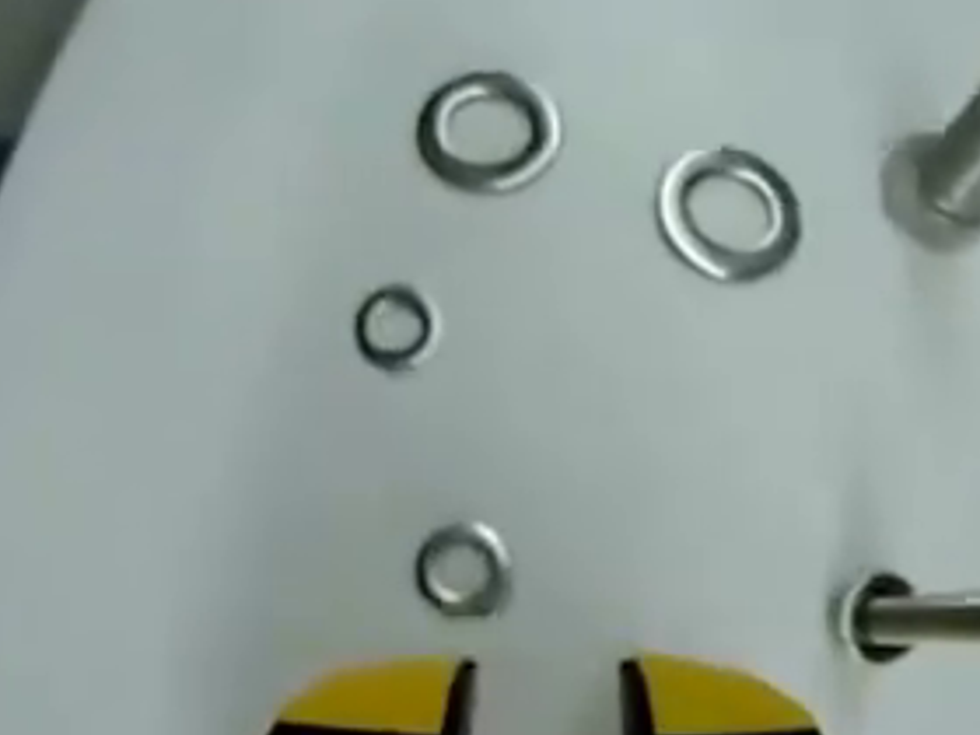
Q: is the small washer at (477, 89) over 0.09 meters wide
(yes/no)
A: No
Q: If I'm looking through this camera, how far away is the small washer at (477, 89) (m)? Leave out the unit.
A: 0.183
